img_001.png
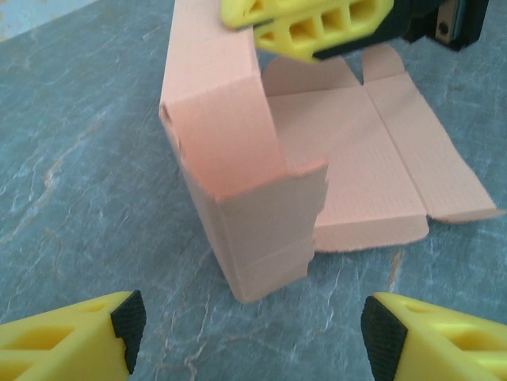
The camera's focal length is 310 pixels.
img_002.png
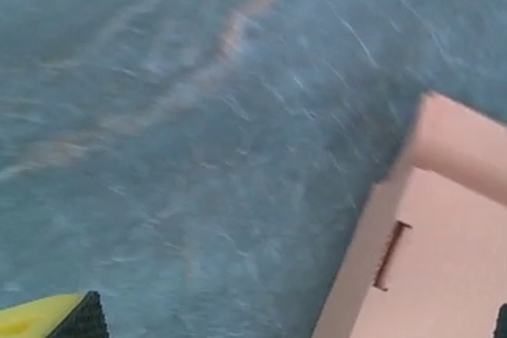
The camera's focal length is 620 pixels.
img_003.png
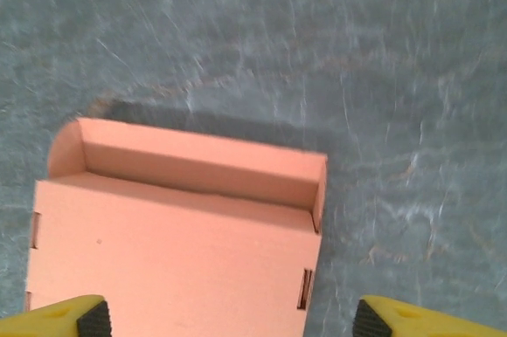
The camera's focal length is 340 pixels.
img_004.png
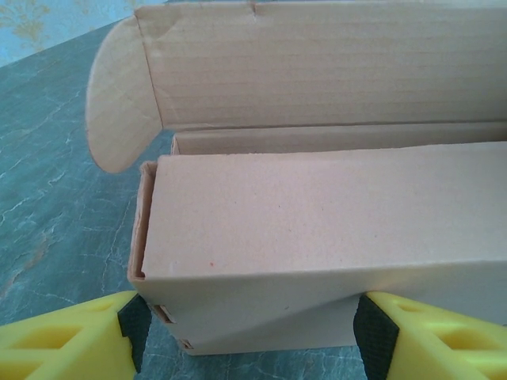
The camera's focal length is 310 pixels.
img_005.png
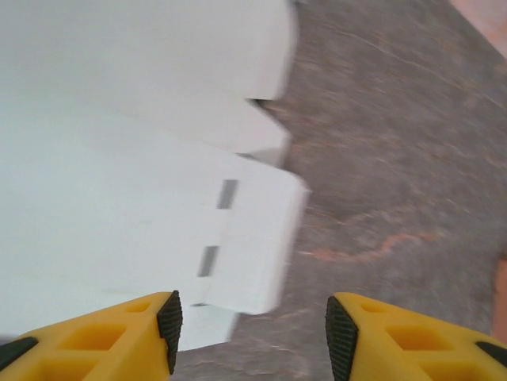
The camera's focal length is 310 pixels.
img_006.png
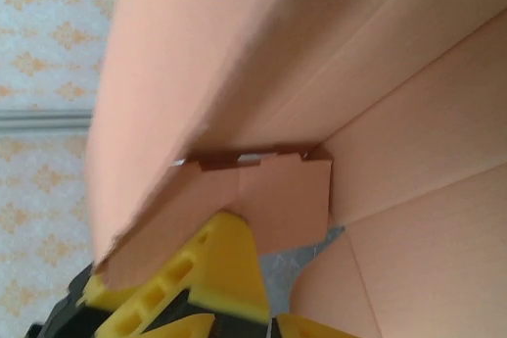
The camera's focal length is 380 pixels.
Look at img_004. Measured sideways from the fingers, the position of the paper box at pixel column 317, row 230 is 0.017 m to the right.
